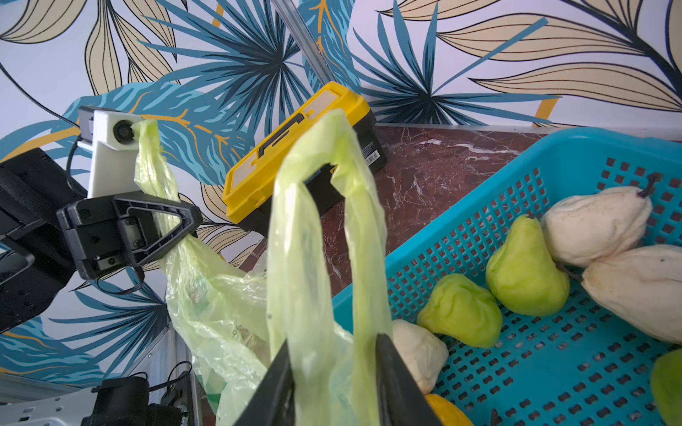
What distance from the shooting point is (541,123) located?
40.7 cm

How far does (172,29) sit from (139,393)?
2.123 ft

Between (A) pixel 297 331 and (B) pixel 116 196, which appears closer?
(A) pixel 297 331

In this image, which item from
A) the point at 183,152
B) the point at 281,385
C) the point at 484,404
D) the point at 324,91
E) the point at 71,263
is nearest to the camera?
the point at 281,385

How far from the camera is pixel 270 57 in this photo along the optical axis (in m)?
0.637

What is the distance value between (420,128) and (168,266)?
1.781 feet

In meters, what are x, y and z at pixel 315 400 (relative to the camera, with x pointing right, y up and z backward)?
(-0.007, -0.062, -0.083)

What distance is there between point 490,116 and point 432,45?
0.168m

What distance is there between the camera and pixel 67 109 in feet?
1.518

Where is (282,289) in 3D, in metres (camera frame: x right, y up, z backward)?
(-0.019, -0.026, -0.086)

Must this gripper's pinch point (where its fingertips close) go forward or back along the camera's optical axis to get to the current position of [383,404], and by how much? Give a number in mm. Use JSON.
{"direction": "back", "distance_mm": 17}

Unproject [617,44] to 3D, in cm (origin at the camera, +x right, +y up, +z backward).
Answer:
(34.0, 18.5, -28.8)

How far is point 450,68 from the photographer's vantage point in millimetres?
450

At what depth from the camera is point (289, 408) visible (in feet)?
0.261

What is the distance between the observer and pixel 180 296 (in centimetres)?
22.2

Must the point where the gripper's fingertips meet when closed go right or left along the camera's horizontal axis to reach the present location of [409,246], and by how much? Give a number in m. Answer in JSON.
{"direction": "right", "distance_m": 0.084}

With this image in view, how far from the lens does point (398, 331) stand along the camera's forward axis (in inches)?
10.38

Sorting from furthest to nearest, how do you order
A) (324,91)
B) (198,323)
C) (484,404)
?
(324,91) → (484,404) → (198,323)

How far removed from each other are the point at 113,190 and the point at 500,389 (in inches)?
16.74

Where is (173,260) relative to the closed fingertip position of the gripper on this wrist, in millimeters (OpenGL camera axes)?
(-153, 6, -131)

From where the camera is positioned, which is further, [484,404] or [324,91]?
[324,91]

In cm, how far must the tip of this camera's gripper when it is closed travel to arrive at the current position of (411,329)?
20.0

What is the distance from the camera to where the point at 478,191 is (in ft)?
0.866

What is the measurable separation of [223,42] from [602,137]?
0.695 metres

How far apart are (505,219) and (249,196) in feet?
1.401

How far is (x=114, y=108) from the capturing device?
49.8cm

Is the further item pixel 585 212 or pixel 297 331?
pixel 585 212
